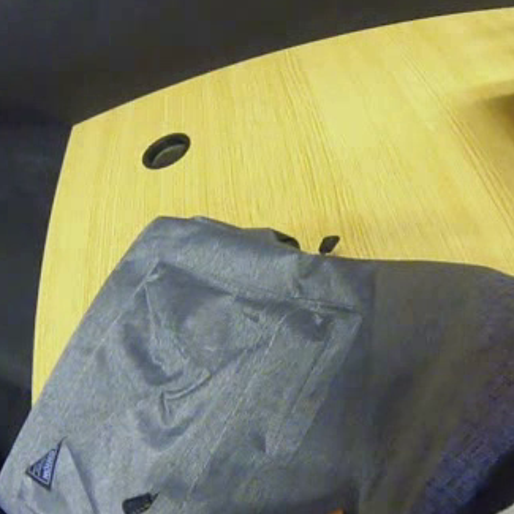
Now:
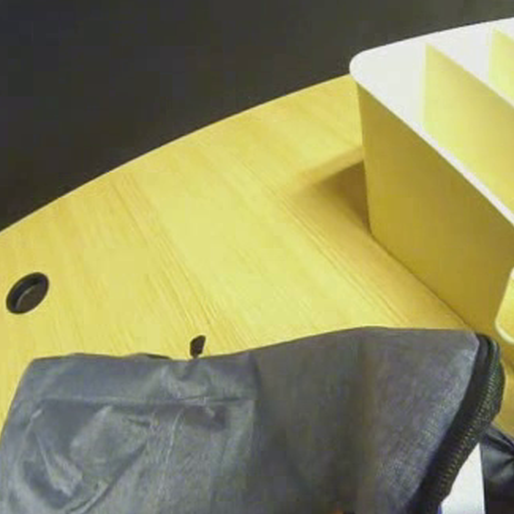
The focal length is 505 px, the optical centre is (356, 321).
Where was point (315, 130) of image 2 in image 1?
[496, 49]
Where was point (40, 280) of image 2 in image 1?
[182, 141]
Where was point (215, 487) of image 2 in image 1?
[288, 385]
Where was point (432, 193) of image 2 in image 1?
out of view
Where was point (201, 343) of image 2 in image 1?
[332, 243]
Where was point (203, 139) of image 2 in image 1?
[382, 36]
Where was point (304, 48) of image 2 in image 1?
out of view
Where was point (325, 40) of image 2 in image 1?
out of view
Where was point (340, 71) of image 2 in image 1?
out of view
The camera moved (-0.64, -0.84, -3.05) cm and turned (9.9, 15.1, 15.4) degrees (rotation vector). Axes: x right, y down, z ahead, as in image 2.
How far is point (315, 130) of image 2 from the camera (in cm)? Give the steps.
In image 1: (496, 49)
Lens distortion: too large to triangulate
Depth ~ 57.0 cm
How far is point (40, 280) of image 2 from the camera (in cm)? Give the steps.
In image 1: (182, 141)
Lens distortion: too large to triangulate
Depth ~ 46.5 cm
